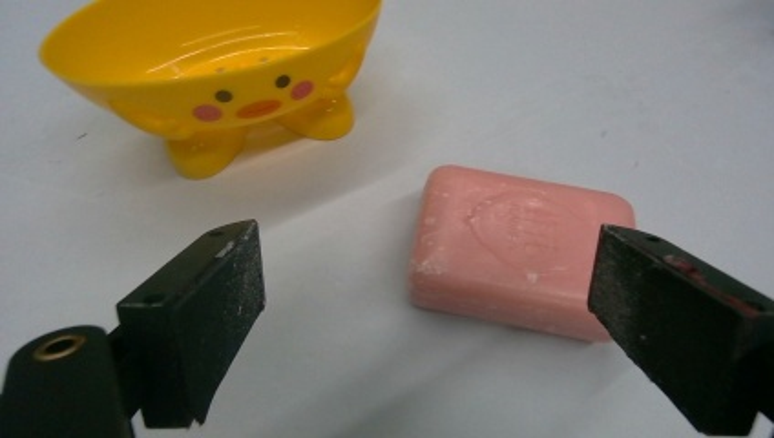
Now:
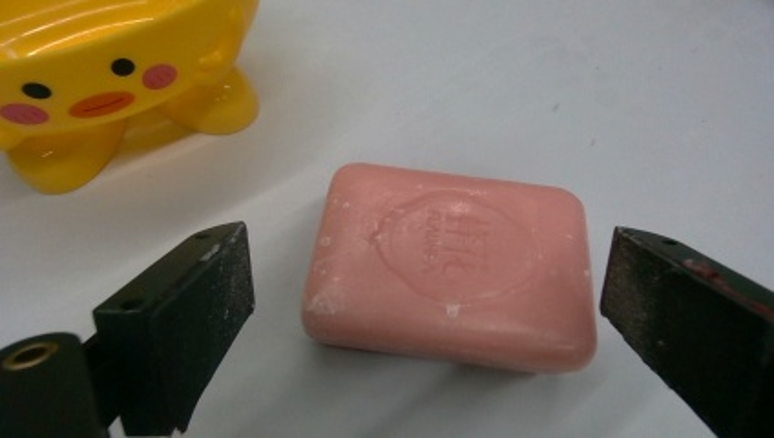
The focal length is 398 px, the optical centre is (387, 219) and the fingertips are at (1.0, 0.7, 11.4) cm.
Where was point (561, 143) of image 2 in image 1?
[609, 162]
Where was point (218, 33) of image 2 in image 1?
[346, 60]
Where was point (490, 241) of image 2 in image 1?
[559, 229]
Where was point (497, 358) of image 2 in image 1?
[564, 319]
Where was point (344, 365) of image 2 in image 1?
[432, 326]
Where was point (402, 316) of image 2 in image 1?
[492, 279]
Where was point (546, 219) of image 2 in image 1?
[603, 216]
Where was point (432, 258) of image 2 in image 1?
[514, 238]
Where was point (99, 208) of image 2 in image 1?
[229, 192]
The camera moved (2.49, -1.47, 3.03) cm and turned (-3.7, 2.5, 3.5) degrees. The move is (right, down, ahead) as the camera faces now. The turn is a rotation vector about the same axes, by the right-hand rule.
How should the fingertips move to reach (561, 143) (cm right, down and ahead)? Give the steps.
Same point in image 1: (609, 162)
Lens distortion: small
With the camera's turn undone = (609, 162) rotated by (3.7, -2.5, -3.5) degrees = (585, 124)
Disparity in x = 585 − 561 = 24 px
Pixels from centre = 585 − 387 = 198 px
Depth = (focal length × move right − pixels from centre × move ahead) / disparity = (398 × 2.49 − 198 × 3.03) / 24 = (991.02 − 599.94) / 24 = 391.08 / 24 = 16.3 cm
Right of the camera = (x − centre x) × depth / focal length = (561 − 387) × 16.3 / 398 = 7.1 cm
Down from the camera = (y − centre y) × depth / focal length = (143 − 219) × 16.3 / 398 = -3.1 cm
From the fingertips = (right, down, depth) − fingertips = (7.1, -3.1, 16.3) − (1.0, 0.7, 11.4) = (6.1, -3.8, 4.9) cm
If I closed now, would that point be between the fingertips? no
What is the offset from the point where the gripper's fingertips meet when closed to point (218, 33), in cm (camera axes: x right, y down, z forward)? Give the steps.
Same point in image 1: (346, 60)
Lens distortion: small
With the camera's turn undone = (346, 60) rotated by (3.7, -2.5, -3.5) degrees = (316, 32)
Disparity in x = 316 − 218 = 98 px
Pixels from centre = 316 − 387 = -71 px
Depth = (focal length × move right − pixels from centre × move ahead) / disparity = (398 × 2.49 − (-71) × 3.03) / 98 = (991.02 − (-215.13)) / 98 = 1206.15 / 98 = 12.3 cm
Right of the camera = (x − centre x) × depth / focal length = (218 − 387) × 12.3 / 398 = -5.2 cm
Down from the camera = (y − centre y) × depth / focal length = (33 − 219) × 12.3 / 398 = -5.7 cm
From the fingertips = (right, down, depth) − fingertips = (-5.2, -5.7, 12.3) − (1.0, 0.7, 11.4) = (-6.2, -6.4, 0.9) cm
If I closed now, would that point be between the fingertips? no
